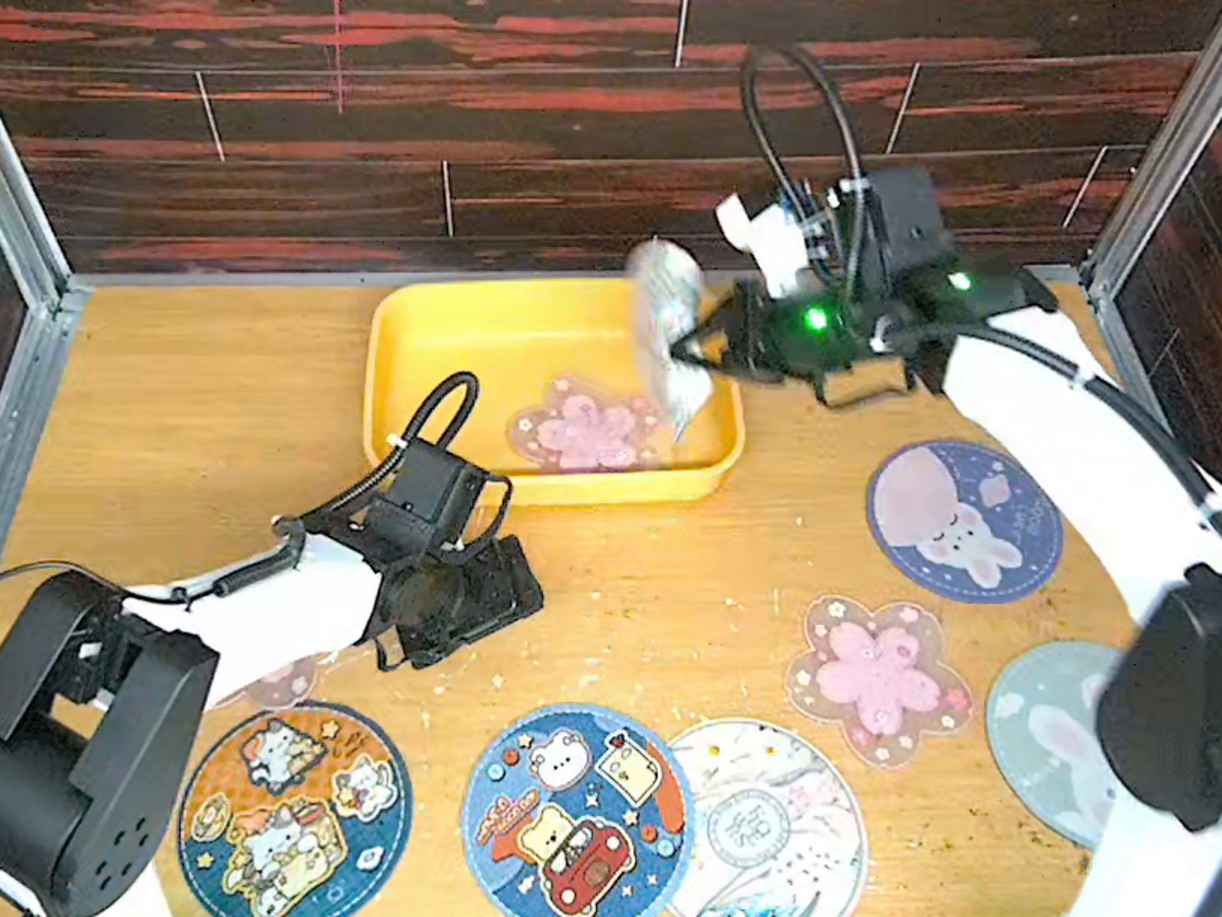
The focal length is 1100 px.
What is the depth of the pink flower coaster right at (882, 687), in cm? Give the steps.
Edges: (876, 768), (887, 606)
Physical size ≈ 14.0 cm
Apparent size = √((887 − 876)² + (768 − 606)²) = 162 px
Distance from the camera = focal length × physical size / apparent size = 1100 × 14.0 / 162 = 95.1 cm
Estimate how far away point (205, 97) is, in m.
1.058
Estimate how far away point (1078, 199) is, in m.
1.179
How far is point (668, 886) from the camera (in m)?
0.823
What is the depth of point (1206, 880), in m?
0.559
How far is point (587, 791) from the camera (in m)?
0.865
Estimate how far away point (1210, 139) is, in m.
1.077
